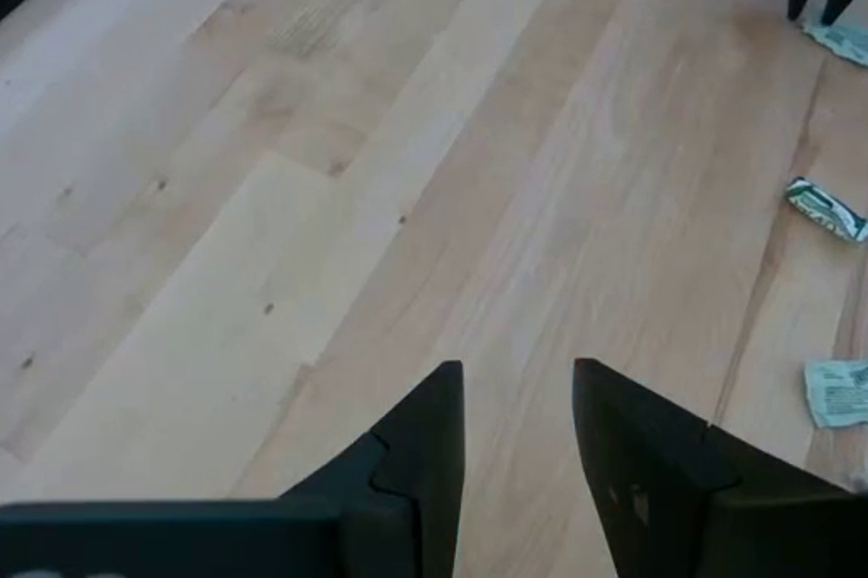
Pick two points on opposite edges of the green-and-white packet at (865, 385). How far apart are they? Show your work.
Physical span ≈ 3.1 cm
Edge pixels: (865, 362), (865, 423)
Span in pixels = 423 - 362 = 61 px
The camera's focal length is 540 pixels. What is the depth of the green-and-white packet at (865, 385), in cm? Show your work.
Distance from the camera = focal length * physical span / span in pixels = 540 * 3.1 / 61 = 27.4 cm
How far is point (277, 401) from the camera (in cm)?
26.1
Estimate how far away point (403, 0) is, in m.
0.36
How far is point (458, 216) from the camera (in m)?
0.30
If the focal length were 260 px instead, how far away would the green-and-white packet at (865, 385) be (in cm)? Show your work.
Distance from the camera = focal length * physical span / span in pixels = 260 * 3.1 / 61 = 13.2 cm
